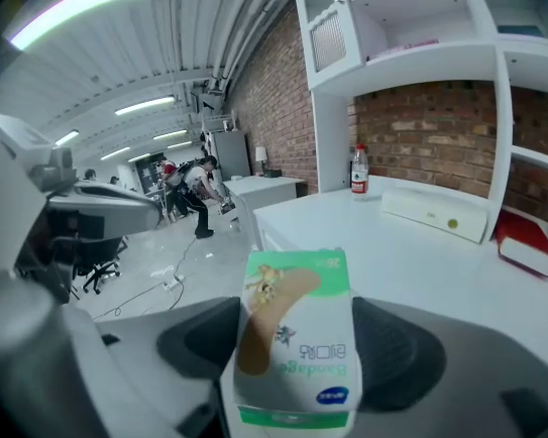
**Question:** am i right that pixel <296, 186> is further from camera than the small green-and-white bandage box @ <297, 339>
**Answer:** Yes

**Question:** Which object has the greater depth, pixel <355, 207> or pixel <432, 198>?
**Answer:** Pixel <355, 207>

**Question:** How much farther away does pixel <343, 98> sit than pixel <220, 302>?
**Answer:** 0.568 meters

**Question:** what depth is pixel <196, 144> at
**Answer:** 4.821 meters

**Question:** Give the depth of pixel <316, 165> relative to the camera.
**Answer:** 1.173 meters

